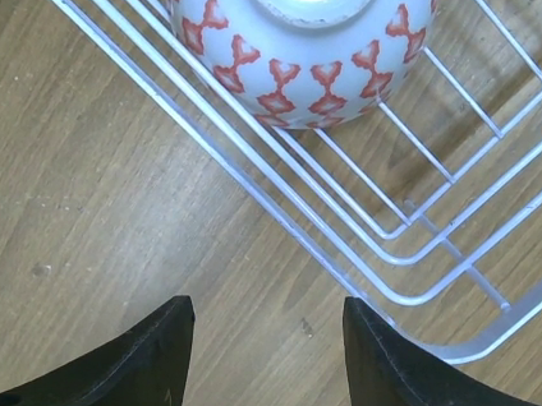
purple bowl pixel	not visible
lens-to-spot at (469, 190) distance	0.26 m
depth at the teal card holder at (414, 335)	not visible
